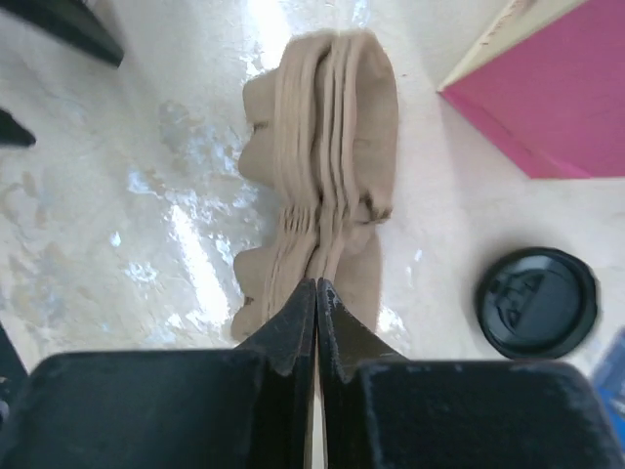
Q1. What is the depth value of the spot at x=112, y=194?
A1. About 289 millimetres

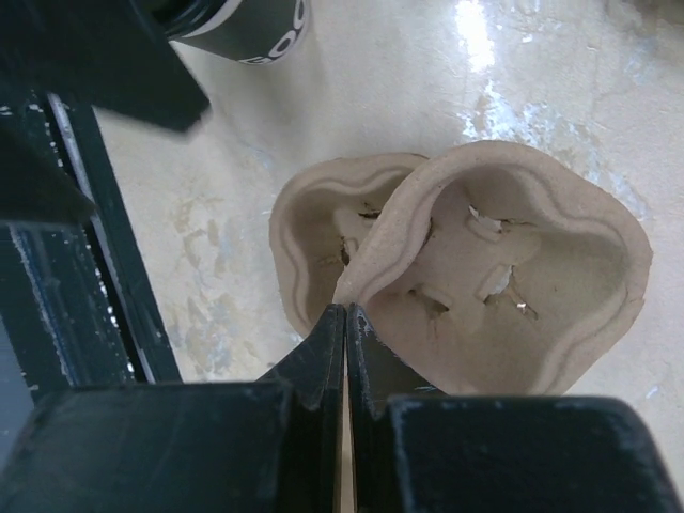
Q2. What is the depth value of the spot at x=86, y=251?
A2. About 330 millimetres

